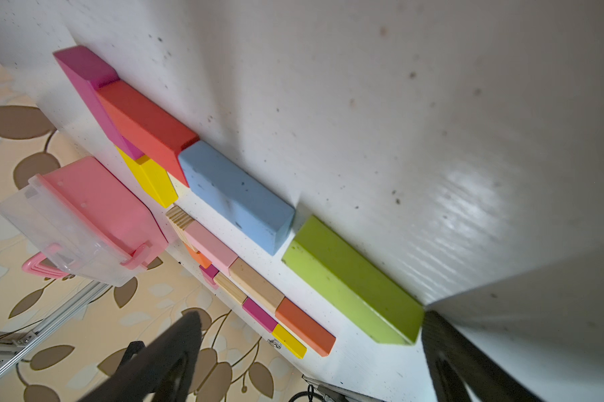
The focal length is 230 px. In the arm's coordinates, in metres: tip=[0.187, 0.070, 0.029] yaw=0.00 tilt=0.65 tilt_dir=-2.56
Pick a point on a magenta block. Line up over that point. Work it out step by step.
Magenta block: at (89, 73)
Spot straight below the gripper: (326, 296)
Gap right in the image ≈ -0.143 m
Gap up in the image ≈ 0.063 m
Image right, in the arm's axes = (cos(yaw), sin(yaw)) = (cos(0.00), sin(0.00)) = (1.000, 0.000)
Image up, in the arm's axes = (-sin(yaw), cos(yaw)) = (0.000, 1.000)
Move = gap right × image right + gap up × image up = -0.143 × (1.000, 0.000) + 0.063 × (0.000, 1.000) = (-0.143, 0.063) m
Goal = tip + move = (0.187, 0.070) + (-0.143, 0.063) = (0.044, 0.133) m
Length of the move = √((-0.143)² + 0.063²) = 0.156 m
Lined up before the move (within 0.02 m)? 0.156 ≥ 0.02, so no
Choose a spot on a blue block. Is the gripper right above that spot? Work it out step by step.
Blue block: at (221, 183)
Spot straight below the gripper: (326, 296)
Gap right in the image ≈ -0.059 m
Gap up in the image ≈ 0.035 m
Image right, in the arm's axes = (cos(yaw), sin(yaw)) = (cos(0.00), sin(0.00)) = (1.000, 0.000)
Image up, in the arm's axes = (-sin(yaw), cos(yaw)) = (0.000, 1.000)
Move = gap right × image right + gap up × image up = -0.059 × (1.000, 0.000) + 0.035 × (0.000, 1.000) = (-0.059, 0.035) m
Goal = tip + move = (0.187, 0.070) + (-0.059, 0.035) = (0.128, 0.105) m
Length of the move = √((-0.059)² + 0.035²) = 0.069 m
Lined up (within 0.02 m)? 0.069 ≥ 0.02, so no
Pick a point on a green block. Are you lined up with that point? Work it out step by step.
Green block: at (342, 275)
Spot straight below the gripper: (326, 296)
Gap right in the image ≈ 0.004 m
Gap up in the image ≈ 0.020 m
Image right, in the arm's axes = (cos(yaw), sin(yaw)) = (cos(0.00), sin(0.00)) = (1.000, 0.000)
Image up, in the arm's axes = (-sin(yaw), cos(yaw)) = (0.000, 1.000)
Move = gap right × image right + gap up × image up = 0.004 × (1.000, 0.000) + 0.020 × (0.000, 1.000) = (0.004, 0.020) m
Goal = tip + move = (0.187, 0.070) + (0.004, 0.020) = (0.191, 0.090) m
Length of the move = √(0.004² + 0.020²) = 0.02040 m
Lined up (within 0.02 m)? 0.02040 ≥ 0.02, so no
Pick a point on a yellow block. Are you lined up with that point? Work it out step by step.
Yellow block: at (286, 338)
Spot straight below the gripper: (326, 296)
Gap right in the image ≈ -0.065 m
Gap up in the image ≈ -0.278 m
Image right, in the arm's axes = (cos(yaw), sin(yaw)) = (cos(0.00), sin(0.00)) = (1.000, 0.000)
Image up, in the arm's axes = (-sin(yaw), cos(yaw)) = (0.000, 1.000)
Move = gap right × image right + gap up × image up = -0.065 × (1.000, 0.000) + (-0.278) × (0.000, 1.000) = (-0.065, -0.278) m
Goal = tip + move = (0.187, 0.070) + (-0.065, -0.278) = (0.122, -0.208) m
Length of the move = √((-0.065)² + (-0.278)²) = 0.285 m
Lined up (within 0.02 m)? 0.285 ≥ 0.02, so no
